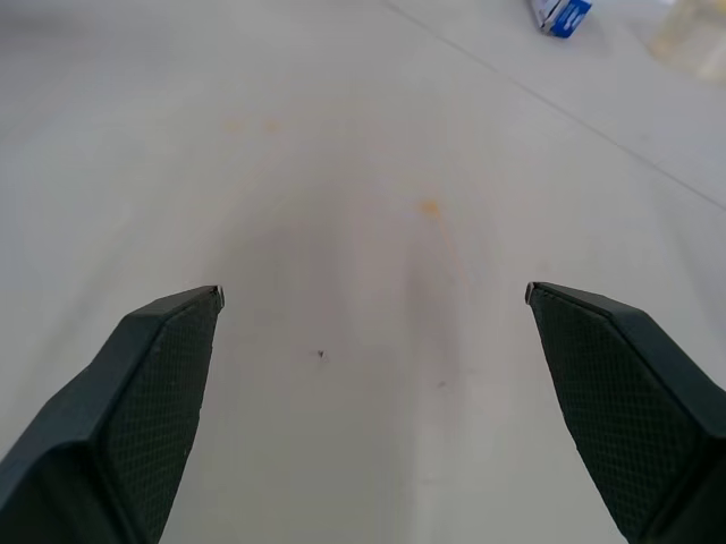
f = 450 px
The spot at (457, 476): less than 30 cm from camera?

yes

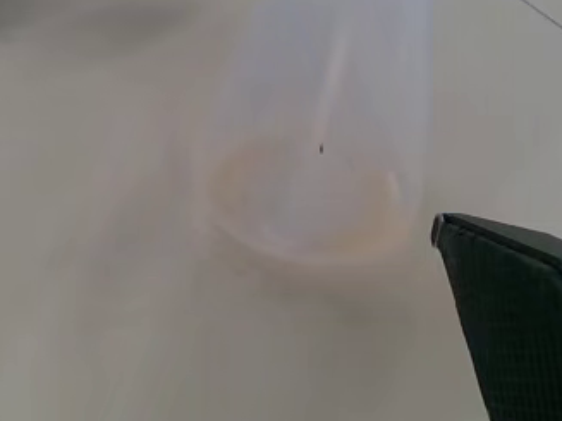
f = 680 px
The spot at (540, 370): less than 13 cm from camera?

yes

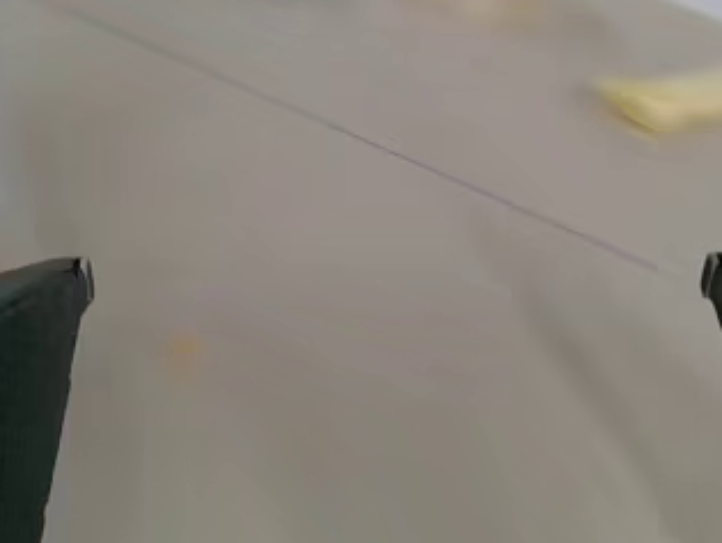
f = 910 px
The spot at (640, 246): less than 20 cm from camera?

no

